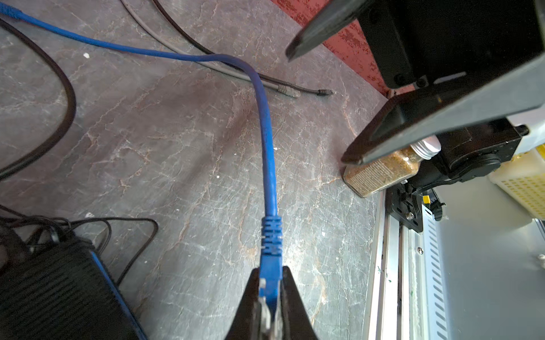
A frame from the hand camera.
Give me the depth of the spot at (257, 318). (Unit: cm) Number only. 6.6
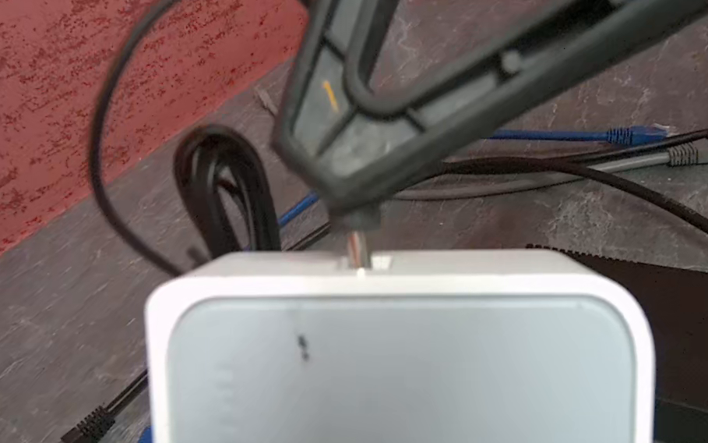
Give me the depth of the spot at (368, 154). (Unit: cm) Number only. 7.6
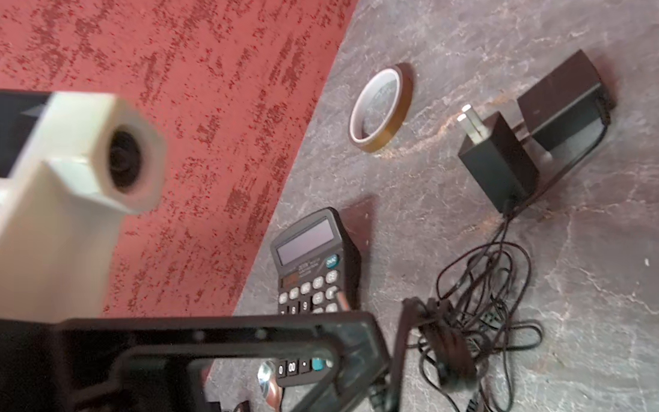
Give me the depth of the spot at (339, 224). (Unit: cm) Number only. 38.9
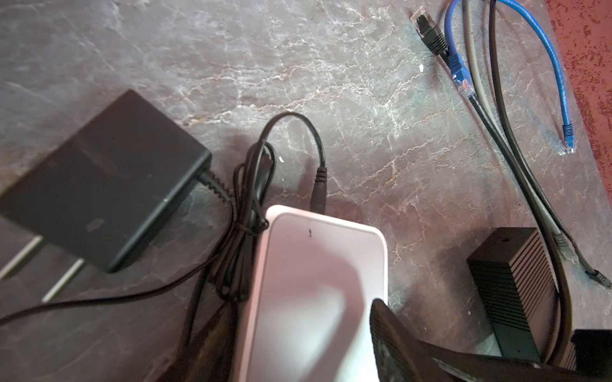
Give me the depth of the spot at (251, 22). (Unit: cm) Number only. 13.1
